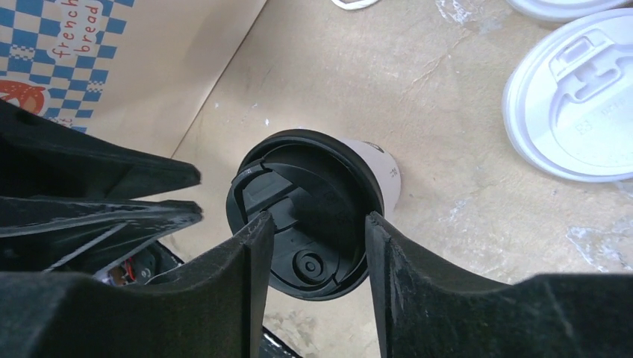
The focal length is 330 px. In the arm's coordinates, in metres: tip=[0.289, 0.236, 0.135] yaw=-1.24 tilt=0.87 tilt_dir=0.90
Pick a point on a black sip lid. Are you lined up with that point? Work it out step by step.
Black sip lid: pixel (304, 179)
Spot straight below the gripper: (320, 216)
Offset right in the image ≈ -0.007 m
Offset up in the image ≈ 0.017 m
Image right, in the arm's axes = (cos(yaw), sin(yaw)) = (cos(-1.24), sin(-1.24)) = (0.325, -0.946)
Image up, in the arm's axes = (-sin(yaw), cos(yaw)) = (0.946, 0.325)
Move = offset right × image right + offset up × image up = -0.007 × (0.325, -0.946) + 0.017 × (0.946, 0.325) = (0.014, 0.012) m
Goal = tip + move = (0.289, 0.236) + (0.014, 0.012) = (0.303, 0.248) m
Length of the move = √(0.014² + 0.012²) = 0.018 m
Lined up (within 0.02 m)? 0.018 < 0.02, so yes
